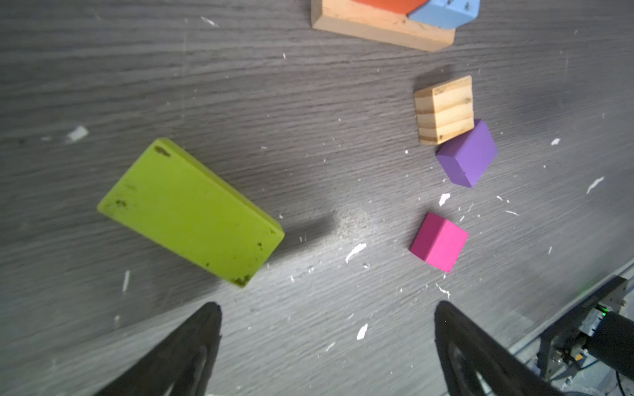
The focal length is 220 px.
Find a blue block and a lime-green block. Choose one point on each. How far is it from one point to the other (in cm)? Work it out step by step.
Blue block: pixel (447, 14), depth ≈ 9.7 cm
Lime-green block: pixel (170, 198), depth ≈ 8.1 cm
Gap in the image plane ≈ 13.4 cm
Depth gap = 9.7 - 8.1 = 1.6 cm
Distance = √(gap in the image plane² + depth gap²) = √(13.4² + 1.6²) = 13.5 cm
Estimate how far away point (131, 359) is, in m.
0.10
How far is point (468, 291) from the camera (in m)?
0.20
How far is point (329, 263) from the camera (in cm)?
13.2
